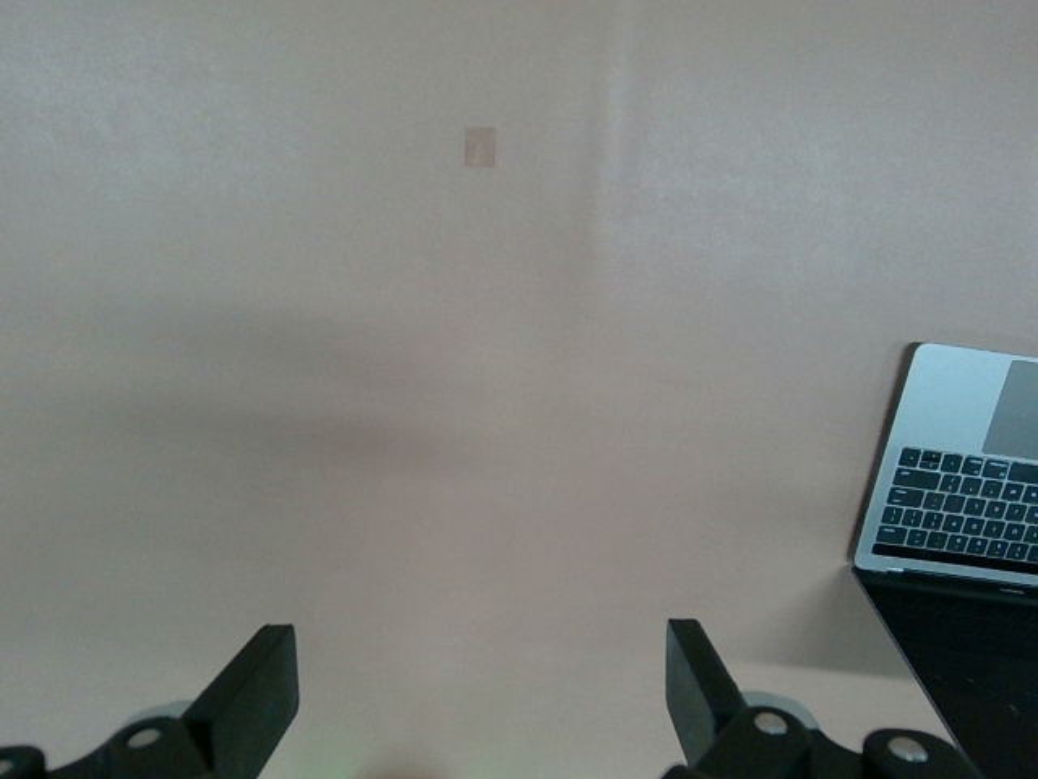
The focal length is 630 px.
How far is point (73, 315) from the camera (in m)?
0.53
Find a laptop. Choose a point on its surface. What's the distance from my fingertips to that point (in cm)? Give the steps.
Where the fingertips would meet: pixel (484, 634), depth ~ 16.4 cm
Laptop: pixel (946, 550), depth ~ 56.5 cm
Forward = object depth - fingertip depth = 56.5 - 16.4 = 40.1 cm
Right of the fingertips ~ 39.4 cm
Down from the fingertips ~ 7.8 cm
Distance = sqrt(forward**2 + right**2 + down**2) = sqrt(40.1**2 + 39.4**2 + 7.8**2) = 56.8 cm
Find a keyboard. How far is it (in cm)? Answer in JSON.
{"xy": [964, 510], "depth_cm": 55.6}
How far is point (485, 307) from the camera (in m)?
0.52
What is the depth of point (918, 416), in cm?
53.5
